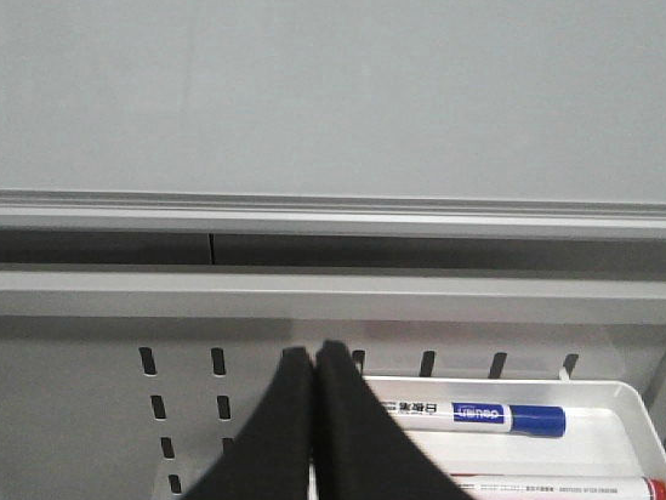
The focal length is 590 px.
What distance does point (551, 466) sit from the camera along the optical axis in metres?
0.34

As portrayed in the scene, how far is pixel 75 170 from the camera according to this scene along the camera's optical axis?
0.864 ft

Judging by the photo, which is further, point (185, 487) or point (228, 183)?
point (185, 487)

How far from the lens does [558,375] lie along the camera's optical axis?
0.37 meters

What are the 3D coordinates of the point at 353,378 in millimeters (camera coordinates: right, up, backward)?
(3, -21, -98)

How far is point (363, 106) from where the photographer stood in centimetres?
25.4

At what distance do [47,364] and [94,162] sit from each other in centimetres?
15.2

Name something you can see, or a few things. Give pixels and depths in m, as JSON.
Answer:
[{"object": "white tray", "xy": [653, 435], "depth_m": 0.344}, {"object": "white metal panel", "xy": [70, 398], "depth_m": 0.371}, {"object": "blue cap", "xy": [539, 420], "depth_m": 0.357}]

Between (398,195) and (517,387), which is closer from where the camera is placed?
(398,195)

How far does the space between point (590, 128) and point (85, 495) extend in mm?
411

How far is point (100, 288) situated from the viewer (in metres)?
0.31

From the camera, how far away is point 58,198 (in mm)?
270

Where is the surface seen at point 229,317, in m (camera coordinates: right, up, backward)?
(-0.055, -0.036, -0.314)

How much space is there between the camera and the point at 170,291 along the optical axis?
308 millimetres

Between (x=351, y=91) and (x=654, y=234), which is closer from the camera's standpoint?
(x=351, y=91)

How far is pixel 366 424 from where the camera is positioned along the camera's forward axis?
0.279 ft

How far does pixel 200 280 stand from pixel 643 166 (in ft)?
0.73

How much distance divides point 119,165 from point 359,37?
0.392ft
